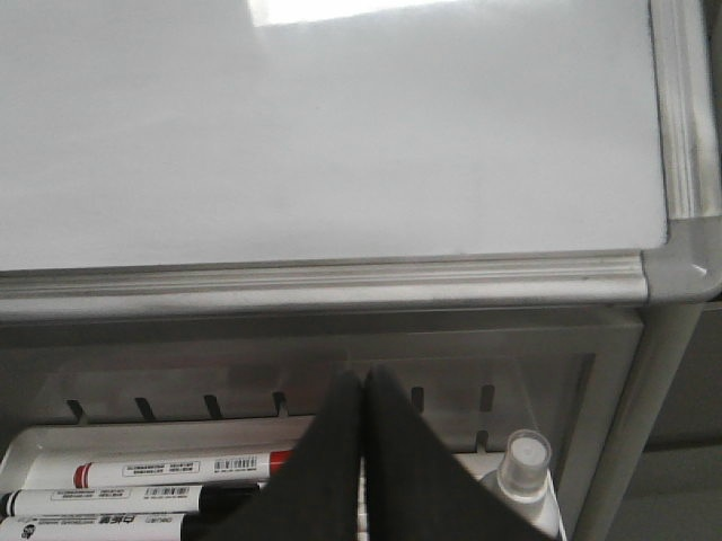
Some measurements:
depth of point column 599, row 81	21.9 centimeters
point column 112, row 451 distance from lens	32.4 centimeters
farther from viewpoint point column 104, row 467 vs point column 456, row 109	Point column 104, row 467
